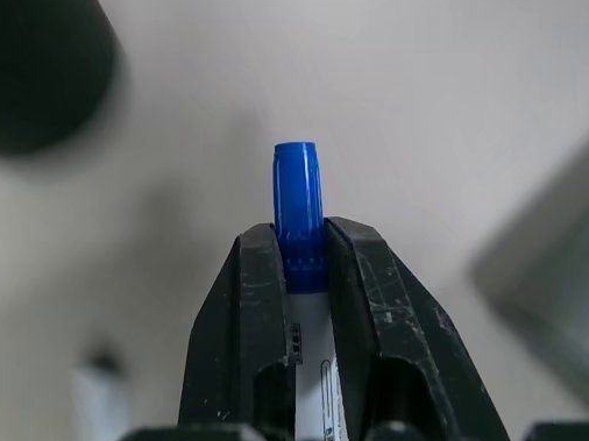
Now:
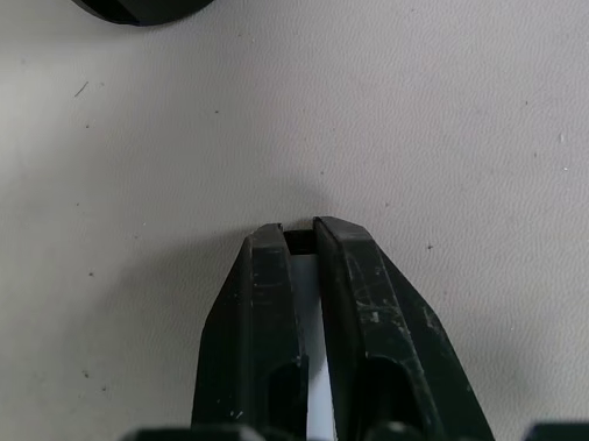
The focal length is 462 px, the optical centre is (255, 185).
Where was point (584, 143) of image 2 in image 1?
hidden
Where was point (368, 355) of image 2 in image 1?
on the gripper
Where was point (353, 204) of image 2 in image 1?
hidden
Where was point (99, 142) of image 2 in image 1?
[12, 256]
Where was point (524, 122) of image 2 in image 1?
hidden
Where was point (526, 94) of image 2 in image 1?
hidden
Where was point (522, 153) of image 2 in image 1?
hidden
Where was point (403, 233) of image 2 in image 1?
hidden
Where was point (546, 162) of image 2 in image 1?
hidden
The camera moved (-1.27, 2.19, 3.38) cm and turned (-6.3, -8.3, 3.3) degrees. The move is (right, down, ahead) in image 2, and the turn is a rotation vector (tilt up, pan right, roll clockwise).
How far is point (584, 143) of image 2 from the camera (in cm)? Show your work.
In image 1: hidden, so can't triangulate
Depth by eye ≈ 11.1 cm
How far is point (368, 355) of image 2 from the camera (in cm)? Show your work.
In image 1: it moves with the camera, so can't triangulate
Depth by eye ≈ 6.1 cm
